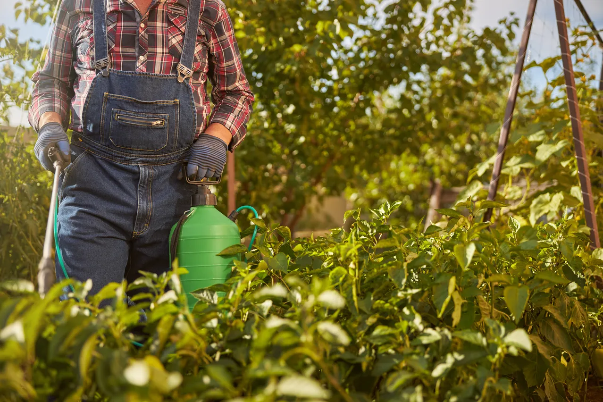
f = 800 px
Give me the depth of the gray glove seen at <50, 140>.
2.43 metres

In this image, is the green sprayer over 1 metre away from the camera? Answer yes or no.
yes

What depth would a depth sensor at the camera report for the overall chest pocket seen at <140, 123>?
2.47 metres

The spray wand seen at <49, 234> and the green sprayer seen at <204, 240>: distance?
0.47 metres

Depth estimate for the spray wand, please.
2.19 metres

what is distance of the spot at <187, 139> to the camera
2.58 metres

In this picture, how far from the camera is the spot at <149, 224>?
2.53 metres

